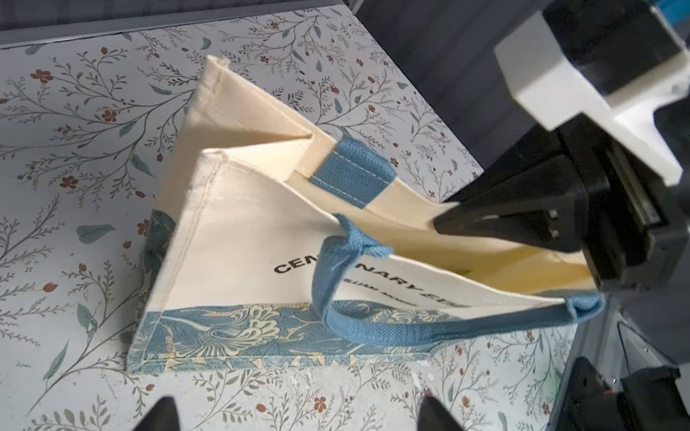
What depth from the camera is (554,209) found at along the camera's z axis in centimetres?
19.8

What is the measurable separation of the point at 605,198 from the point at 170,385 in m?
0.327

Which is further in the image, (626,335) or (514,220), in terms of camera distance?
(626,335)

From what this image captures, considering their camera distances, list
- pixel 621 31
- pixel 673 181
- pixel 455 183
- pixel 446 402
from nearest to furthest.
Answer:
pixel 621 31 < pixel 673 181 < pixel 446 402 < pixel 455 183

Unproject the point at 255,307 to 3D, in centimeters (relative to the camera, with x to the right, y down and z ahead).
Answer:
(-5.7, 5.3, 23.6)

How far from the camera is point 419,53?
0.824 m

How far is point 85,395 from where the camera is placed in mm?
277

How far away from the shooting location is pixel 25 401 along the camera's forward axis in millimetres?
255

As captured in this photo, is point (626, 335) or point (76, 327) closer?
point (76, 327)

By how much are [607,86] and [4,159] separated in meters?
0.432

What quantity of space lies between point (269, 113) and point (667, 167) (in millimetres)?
160

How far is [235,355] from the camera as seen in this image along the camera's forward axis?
33.3 centimetres

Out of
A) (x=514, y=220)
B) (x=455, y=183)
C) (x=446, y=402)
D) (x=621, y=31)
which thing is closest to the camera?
(x=621, y=31)

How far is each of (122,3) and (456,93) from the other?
0.629 meters

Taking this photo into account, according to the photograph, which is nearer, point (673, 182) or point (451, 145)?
point (673, 182)

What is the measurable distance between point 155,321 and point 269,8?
581 millimetres

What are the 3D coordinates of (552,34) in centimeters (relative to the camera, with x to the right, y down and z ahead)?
(7.0, -5.9, 13.9)

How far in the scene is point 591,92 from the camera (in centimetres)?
13.4

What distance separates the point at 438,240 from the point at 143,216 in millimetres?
285

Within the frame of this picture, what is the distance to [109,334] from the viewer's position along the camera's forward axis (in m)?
0.302

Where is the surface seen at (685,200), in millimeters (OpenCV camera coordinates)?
(145, -7, 186)

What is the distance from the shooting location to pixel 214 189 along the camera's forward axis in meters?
0.135

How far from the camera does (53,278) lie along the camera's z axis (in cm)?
29.5
